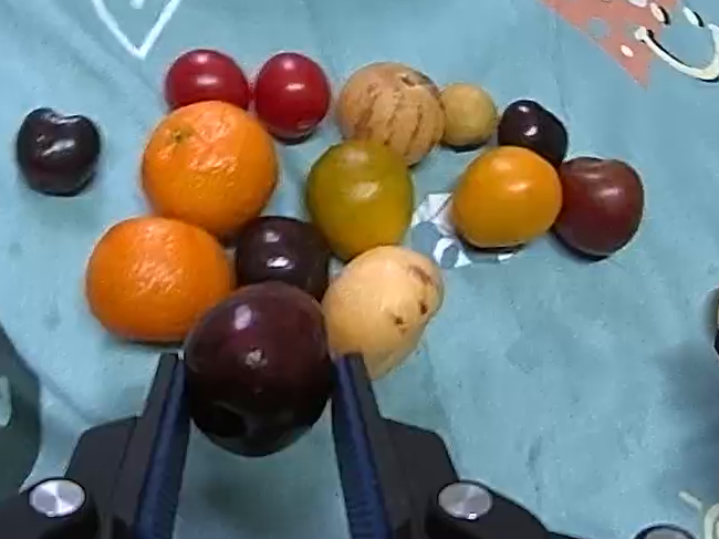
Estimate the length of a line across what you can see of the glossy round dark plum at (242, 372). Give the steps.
Actual size ≈ 2.6 cm
Edges: (186, 382), (330, 358)
Size in pixels = sqrt((330 - 186)^2 + (382 - 358)^2) = 146 px
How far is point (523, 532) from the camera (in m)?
0.069
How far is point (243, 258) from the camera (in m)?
0.212
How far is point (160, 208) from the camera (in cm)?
21.6
